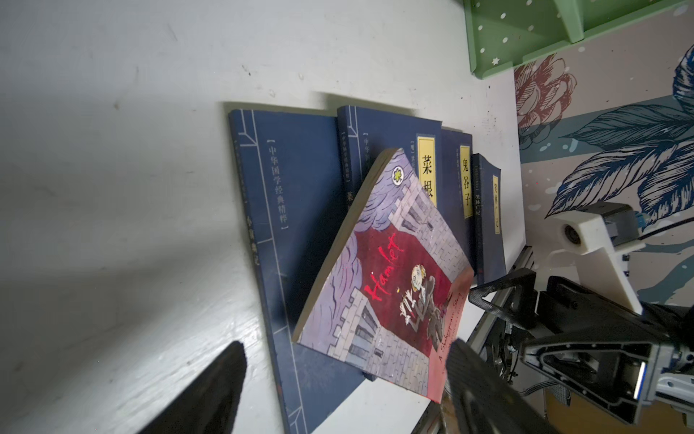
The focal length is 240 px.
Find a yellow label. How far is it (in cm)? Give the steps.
Location: (466, 178)
Edge pixels: (464, 146), (468, 217)
Span in the image = sqrt((468 - 464)^2 + (217 - 146)^2) = 71 px
True span ≈ 9.2 cm
Distance = focal length * true span / span in the image = 240 * 9.2 / 71 = 31.1 cm
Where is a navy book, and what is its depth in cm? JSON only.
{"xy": [285, 145], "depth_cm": 14.4}
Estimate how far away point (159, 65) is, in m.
0.11
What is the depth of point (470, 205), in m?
0.34
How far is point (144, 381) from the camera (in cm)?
10.5
